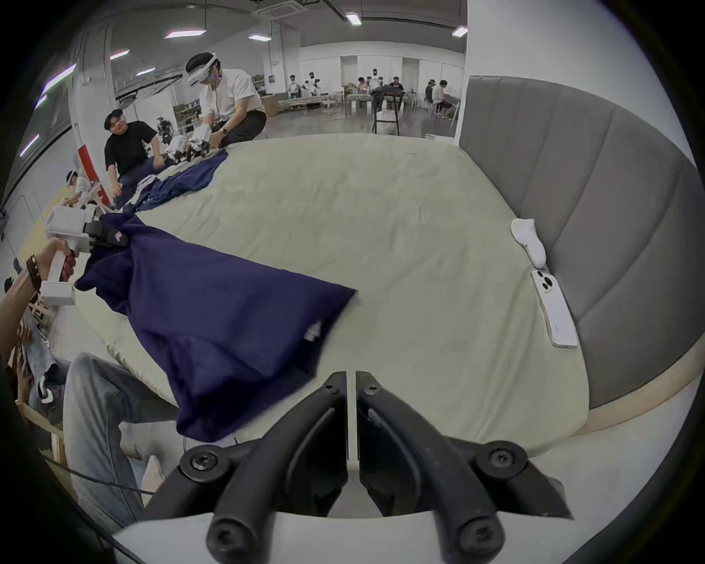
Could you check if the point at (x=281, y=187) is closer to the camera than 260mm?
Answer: no
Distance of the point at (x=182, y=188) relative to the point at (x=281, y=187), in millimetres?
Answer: approximately 460mm
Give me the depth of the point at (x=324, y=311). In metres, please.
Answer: approximately 0.262m
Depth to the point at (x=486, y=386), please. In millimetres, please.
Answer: approximately 199mm
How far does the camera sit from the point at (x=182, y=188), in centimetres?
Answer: approximately 55.3cm
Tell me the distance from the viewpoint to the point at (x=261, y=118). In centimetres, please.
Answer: approximately 110.8cm
